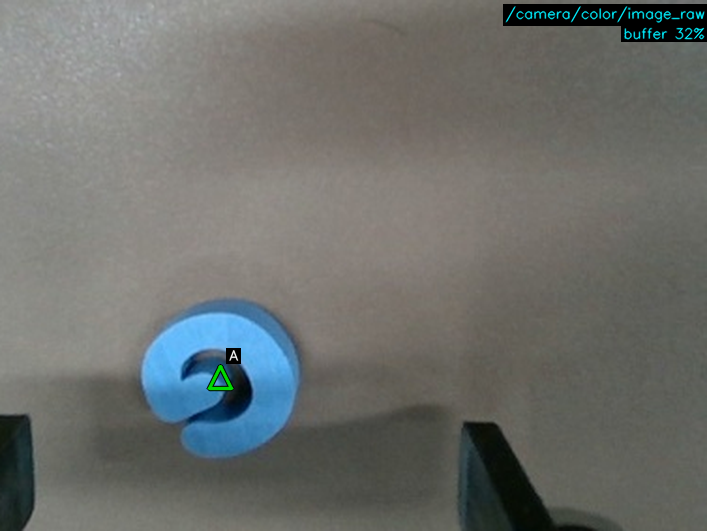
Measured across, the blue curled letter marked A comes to three centimetres.
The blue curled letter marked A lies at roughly fifteen centimetres from the camera.
